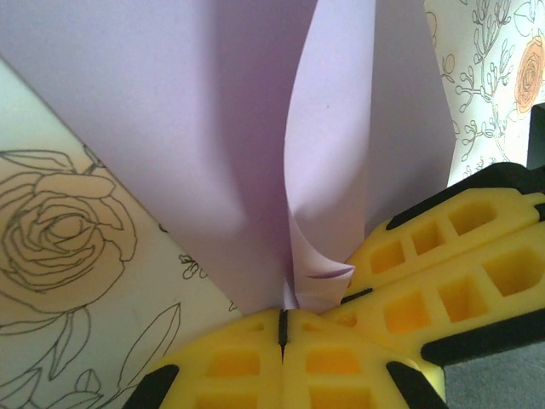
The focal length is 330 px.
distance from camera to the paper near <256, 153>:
7.6 centimeters
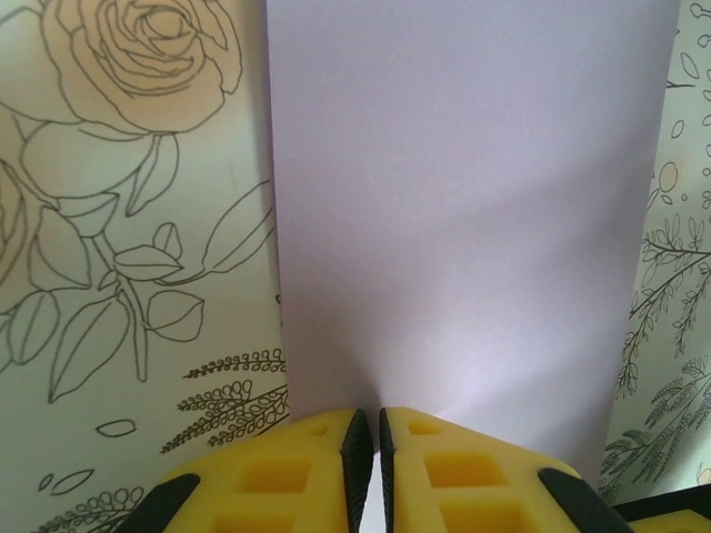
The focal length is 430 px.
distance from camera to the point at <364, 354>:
9.0 centimeters
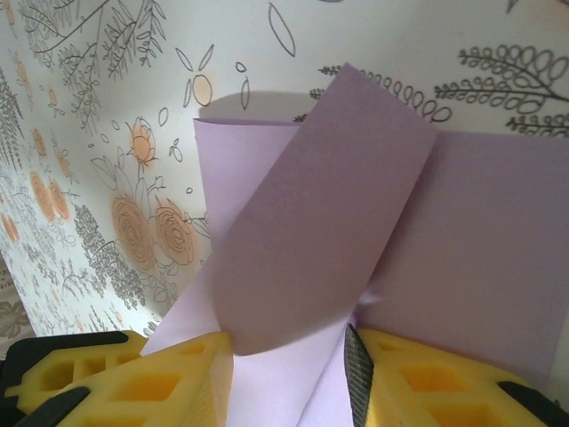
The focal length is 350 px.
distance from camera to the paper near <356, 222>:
7.7 centimeters
